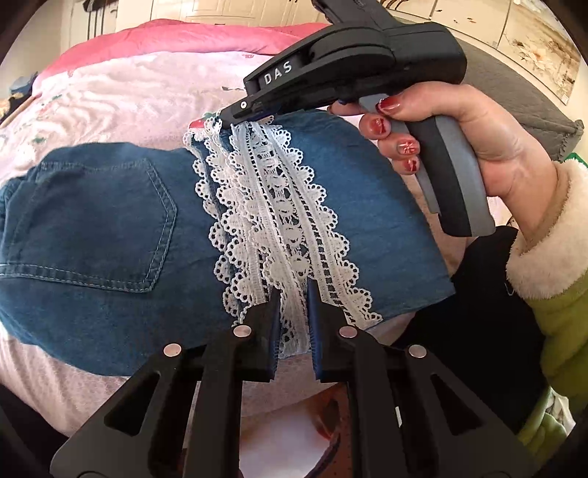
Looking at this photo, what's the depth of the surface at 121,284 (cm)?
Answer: Around 8.9 centimetres
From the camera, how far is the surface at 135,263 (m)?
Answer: Around 0.098 metres
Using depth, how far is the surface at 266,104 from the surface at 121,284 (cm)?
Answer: Around 13.7 centimetres
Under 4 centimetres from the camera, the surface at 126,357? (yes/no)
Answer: No
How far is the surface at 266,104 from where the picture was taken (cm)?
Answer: Around 13.0 centimetres
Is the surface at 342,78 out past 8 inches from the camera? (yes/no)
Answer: No
